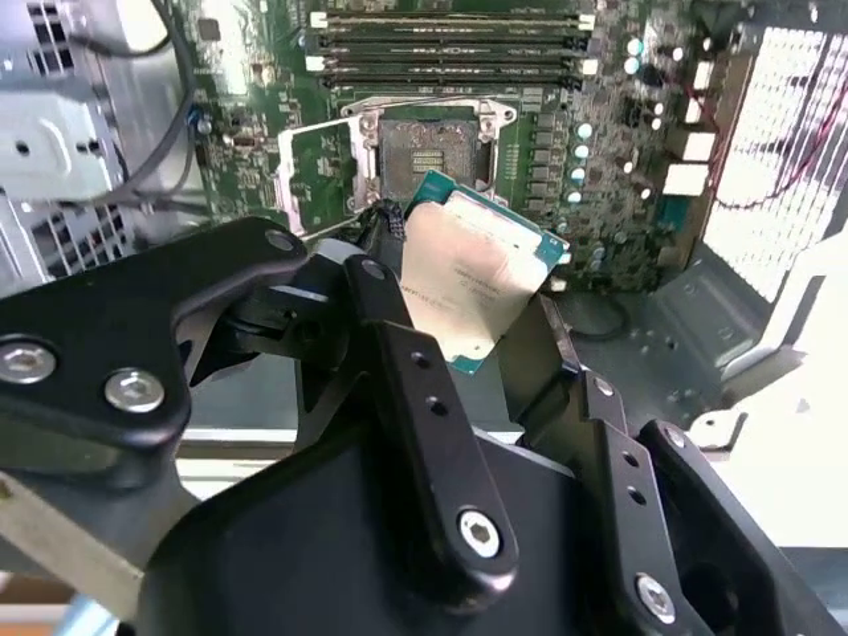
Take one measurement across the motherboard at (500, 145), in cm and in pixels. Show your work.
Actual span ≈ 28.8 cm
Edge pixels: (198, 145), (668, 145)
Span in pixels = 668 - 198 = 470 px
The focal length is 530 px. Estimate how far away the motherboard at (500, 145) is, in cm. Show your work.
Depth = focal length × actual span / span in pixels = 530 × 28.8 / 470 = 32.5 cm
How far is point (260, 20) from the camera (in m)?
0.28
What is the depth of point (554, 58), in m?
0.29
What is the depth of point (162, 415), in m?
0.06
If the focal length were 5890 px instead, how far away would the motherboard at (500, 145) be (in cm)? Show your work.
Depth = focal length × actual span / span in pixels = 5890 × 28.8 / 470 = 360.9 cm
